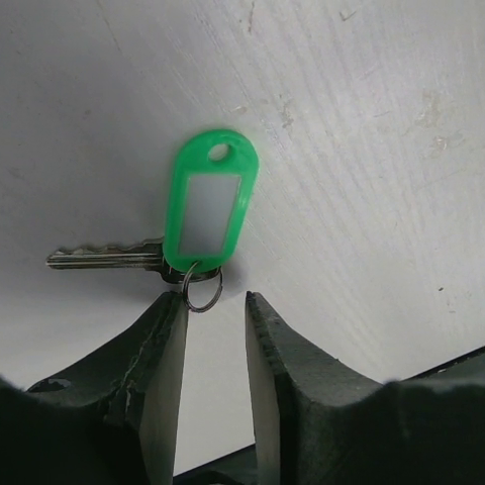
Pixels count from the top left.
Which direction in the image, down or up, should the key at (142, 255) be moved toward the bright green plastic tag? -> up
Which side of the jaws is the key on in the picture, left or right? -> left
